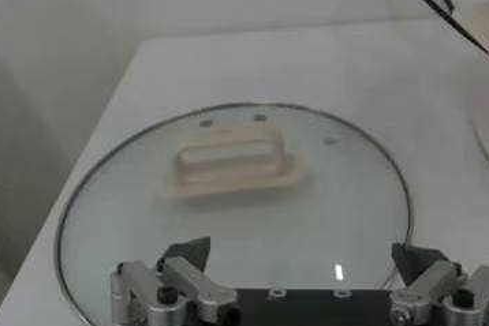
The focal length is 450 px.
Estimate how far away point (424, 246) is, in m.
0.33
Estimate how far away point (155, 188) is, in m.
0.39
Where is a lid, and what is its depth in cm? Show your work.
Pixel: (268, 178)
Edge pixels: (56, 240), (402, 178)
Size in the image = √((402 − 56)² + (240 − 178)²) = 352 px
Real size ≈ 28.5 cm
Depth = focal length × real size / size in the image = 450 × 28.5 / 352 = 36.4 cm
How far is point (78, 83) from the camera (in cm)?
68.6
